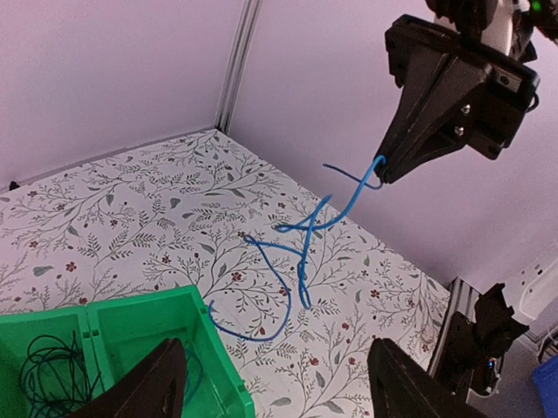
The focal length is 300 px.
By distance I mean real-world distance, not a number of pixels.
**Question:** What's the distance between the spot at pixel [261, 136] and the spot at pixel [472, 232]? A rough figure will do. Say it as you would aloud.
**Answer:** Fifty-six centimetres.

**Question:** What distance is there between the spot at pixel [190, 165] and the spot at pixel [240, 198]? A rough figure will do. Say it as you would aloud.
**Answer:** Fourteen centimetres.

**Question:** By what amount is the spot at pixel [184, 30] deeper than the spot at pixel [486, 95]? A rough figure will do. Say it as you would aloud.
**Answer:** Forty-one centimetres.

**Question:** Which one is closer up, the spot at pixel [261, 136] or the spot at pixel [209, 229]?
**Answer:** The spot at pixel [209, 229].

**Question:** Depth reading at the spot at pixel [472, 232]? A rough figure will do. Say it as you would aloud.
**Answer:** Fifty-two centimetres.

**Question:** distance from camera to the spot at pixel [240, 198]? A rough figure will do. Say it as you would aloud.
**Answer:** Fifty-seven centimetres.

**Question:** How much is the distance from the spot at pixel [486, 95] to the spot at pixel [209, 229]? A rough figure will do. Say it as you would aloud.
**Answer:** Forty-three centimetres.

